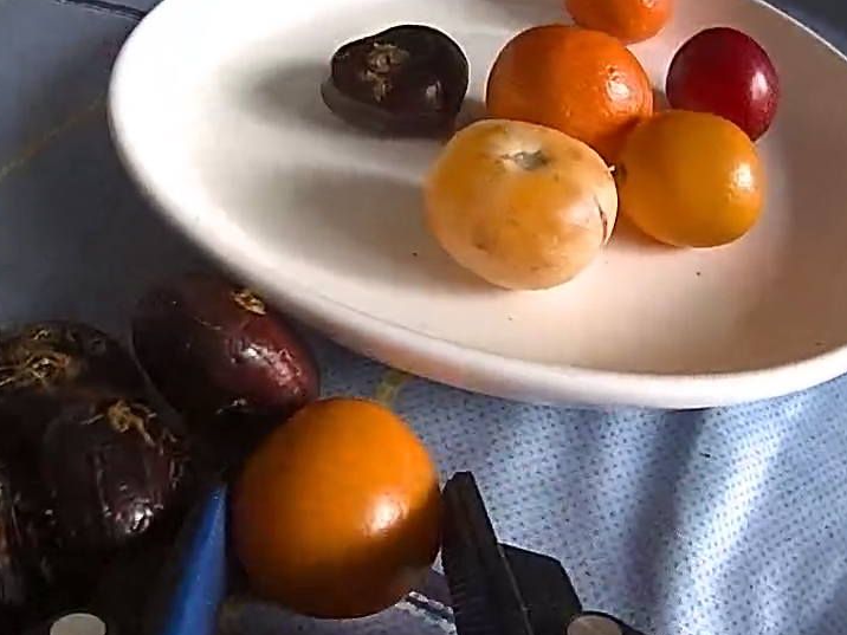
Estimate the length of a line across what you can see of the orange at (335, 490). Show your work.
Physical size ≈ 3.7 cm
Endpoints: (333, 618), (338, 397)
Size in pixels = √((338 - 333)² + (618 - 397)²) = 221 px
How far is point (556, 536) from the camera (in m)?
0.139
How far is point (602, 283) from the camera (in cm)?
17.7
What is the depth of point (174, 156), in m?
0.181
